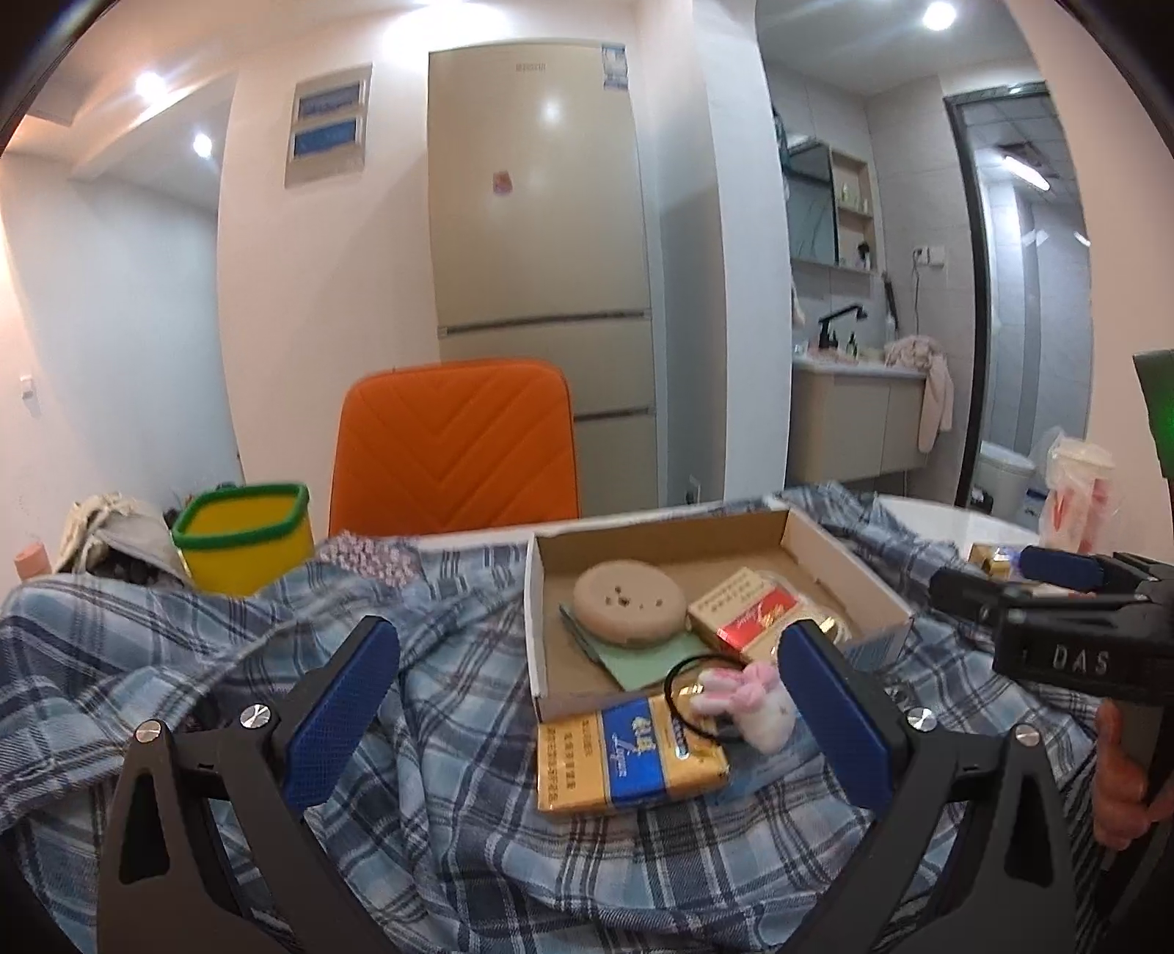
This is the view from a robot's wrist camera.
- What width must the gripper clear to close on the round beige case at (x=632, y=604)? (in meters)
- Just about 0.079 metres.
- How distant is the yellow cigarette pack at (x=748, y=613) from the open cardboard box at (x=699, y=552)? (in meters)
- Roughly 0.121 metres.
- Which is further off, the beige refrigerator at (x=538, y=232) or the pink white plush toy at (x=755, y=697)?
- The beige refrigerator is more distant.
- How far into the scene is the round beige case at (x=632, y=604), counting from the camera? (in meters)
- Somewhere near 0.299 metres.
